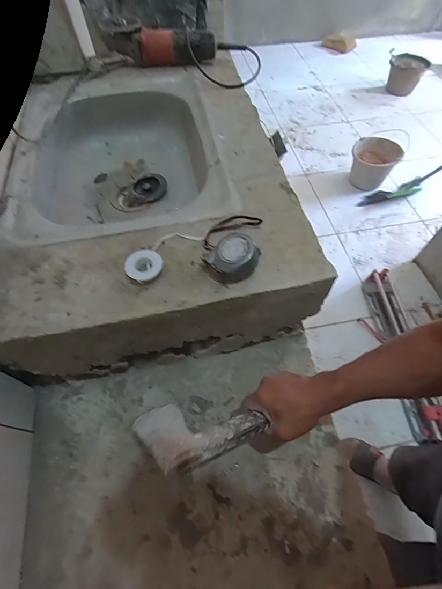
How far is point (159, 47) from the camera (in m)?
0.706
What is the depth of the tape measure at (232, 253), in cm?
43.8
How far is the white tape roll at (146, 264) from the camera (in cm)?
43.0
